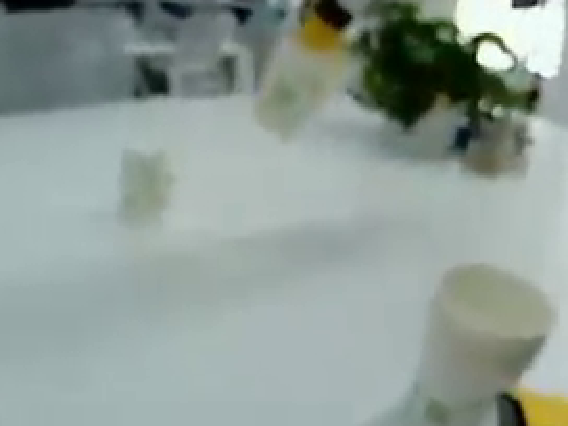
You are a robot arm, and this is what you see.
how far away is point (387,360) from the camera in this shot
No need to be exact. 0.32 m
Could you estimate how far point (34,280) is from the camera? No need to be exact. 0.35 m
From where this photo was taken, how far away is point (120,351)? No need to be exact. 0.29 m
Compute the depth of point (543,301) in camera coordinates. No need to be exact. 0.22 m
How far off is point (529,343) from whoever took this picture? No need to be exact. 0.19 m
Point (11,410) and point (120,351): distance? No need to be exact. 0.09 m
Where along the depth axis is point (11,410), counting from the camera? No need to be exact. 0.22 m
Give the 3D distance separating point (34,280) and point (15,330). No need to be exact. 0.07 m
